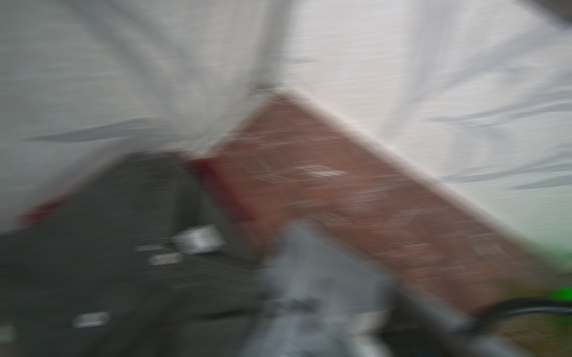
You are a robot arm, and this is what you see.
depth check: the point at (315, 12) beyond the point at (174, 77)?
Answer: Yep.
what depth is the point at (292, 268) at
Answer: 31.9 centimetres.
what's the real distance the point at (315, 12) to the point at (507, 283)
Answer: 74.3 centimetres.
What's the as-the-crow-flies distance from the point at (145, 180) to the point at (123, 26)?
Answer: 17.5 centimetres.
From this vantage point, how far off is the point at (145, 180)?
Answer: 26.9 centimetres.
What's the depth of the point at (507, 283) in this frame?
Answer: 46.0 centimetres.
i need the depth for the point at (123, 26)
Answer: 24.0 centimetres.
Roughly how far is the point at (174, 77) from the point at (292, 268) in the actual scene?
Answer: 35.7 centimetres.
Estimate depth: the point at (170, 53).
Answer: 31.3 centimetres.
